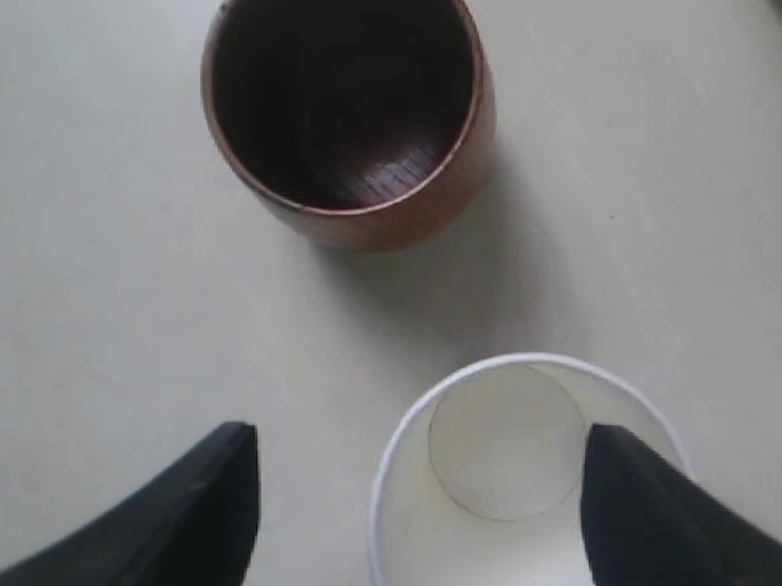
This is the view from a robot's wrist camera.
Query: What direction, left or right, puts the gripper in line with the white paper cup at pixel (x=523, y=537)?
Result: right
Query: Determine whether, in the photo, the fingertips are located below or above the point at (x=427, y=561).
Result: above
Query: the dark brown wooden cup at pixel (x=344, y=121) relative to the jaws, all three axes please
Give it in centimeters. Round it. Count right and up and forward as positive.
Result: [-2, +5, +12]
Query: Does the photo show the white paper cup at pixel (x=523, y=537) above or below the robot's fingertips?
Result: below
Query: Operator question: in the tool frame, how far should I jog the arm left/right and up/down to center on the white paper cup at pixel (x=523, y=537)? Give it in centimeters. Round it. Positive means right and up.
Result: [+3, -7]
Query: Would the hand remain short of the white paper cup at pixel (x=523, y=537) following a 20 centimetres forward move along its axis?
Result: no
